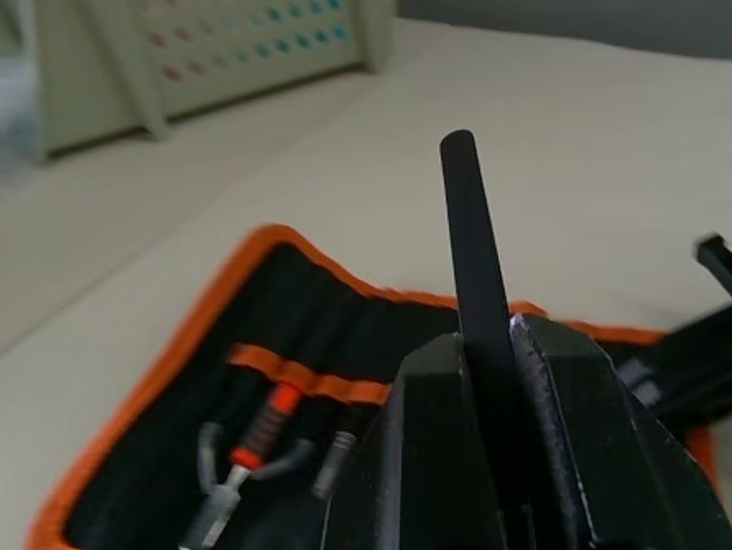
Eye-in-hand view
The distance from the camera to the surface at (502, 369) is 0.084 meters.
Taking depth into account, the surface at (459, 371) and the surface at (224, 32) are 0.433 meters apart.
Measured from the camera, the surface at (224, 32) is 0.453 meters away.
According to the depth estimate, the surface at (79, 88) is 0.418 meters from the camera.
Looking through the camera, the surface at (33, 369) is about 0.268 meters away.
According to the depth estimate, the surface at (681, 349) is 0.215 meters from the camera.
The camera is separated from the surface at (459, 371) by 0.072 meters.
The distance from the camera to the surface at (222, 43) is 0.456 meters.
